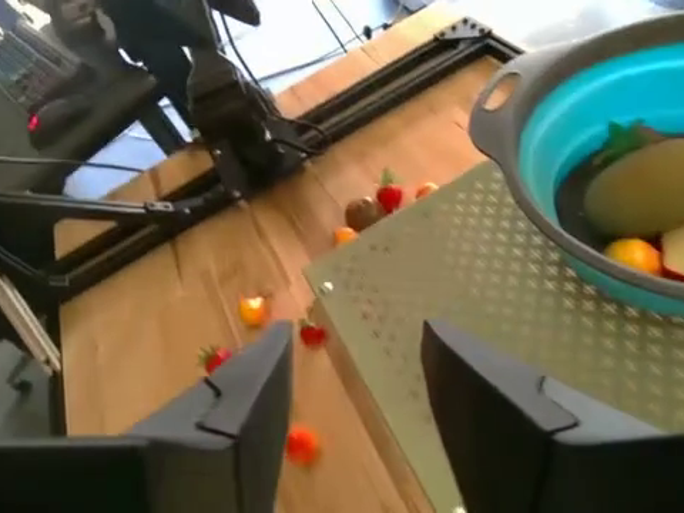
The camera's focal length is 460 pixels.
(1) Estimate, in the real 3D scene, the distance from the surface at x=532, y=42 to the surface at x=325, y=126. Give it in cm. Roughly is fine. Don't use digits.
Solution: thirty-one centimetres
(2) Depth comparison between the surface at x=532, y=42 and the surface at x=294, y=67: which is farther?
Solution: the surface at x=294, y=67
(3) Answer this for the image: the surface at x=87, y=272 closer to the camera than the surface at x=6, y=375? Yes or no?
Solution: yes
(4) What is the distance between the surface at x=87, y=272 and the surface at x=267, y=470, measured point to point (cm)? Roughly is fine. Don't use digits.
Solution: sixty-six centimetres
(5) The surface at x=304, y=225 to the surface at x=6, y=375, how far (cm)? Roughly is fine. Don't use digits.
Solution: one hundred seventy centimetres
